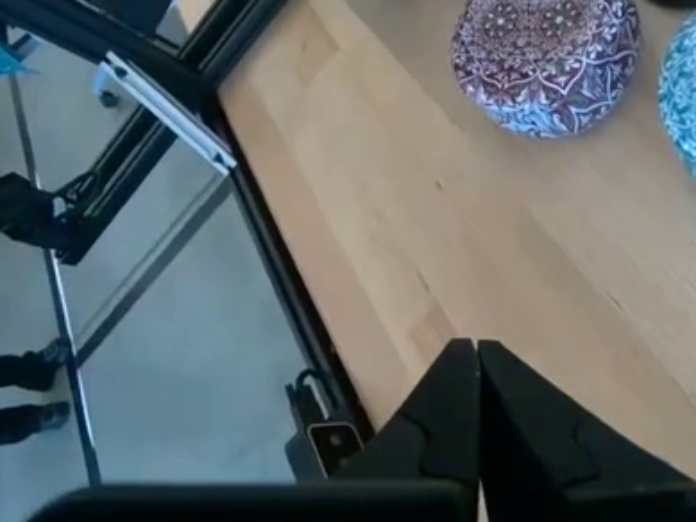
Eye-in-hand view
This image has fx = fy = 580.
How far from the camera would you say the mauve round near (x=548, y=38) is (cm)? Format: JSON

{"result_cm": 18.2}

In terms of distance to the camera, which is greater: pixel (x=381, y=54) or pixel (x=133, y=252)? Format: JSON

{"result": "pixel (x=133, y=252)"}

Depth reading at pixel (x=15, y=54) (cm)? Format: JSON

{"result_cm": 217.1}

